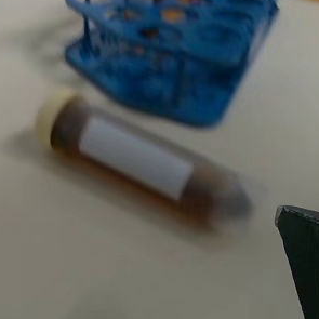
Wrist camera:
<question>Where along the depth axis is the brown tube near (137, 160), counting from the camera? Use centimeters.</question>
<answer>21.4</answer>
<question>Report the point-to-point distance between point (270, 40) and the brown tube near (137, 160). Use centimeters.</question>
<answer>24.5</answer>
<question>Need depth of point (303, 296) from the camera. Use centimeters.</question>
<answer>9.6</answer>
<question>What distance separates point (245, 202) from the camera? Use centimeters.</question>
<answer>21.4</answer>
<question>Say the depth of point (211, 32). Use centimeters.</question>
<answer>29.1</answer>
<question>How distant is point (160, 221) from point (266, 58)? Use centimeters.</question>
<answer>22.3</answer>
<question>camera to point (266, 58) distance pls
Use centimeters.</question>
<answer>37.5</answer>
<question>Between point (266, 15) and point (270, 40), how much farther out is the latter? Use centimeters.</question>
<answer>6.8</answer>
